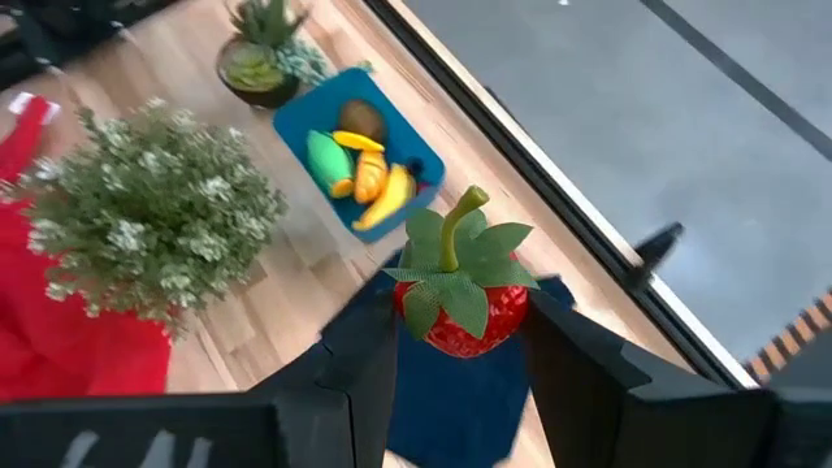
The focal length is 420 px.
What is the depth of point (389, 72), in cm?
57.9
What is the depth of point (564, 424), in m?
0.078
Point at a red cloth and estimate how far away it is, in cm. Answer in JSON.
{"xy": [73, 355], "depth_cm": 45.3}
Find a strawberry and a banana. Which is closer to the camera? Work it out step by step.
Strawberry: at (460, 297), depth ≈ 9.1 cm
Banana: at (399, 189), depth ≈ 49.2 cm
Compare the depths: 9.1 < 49.2
Closer: strawberry
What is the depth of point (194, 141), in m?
0.353
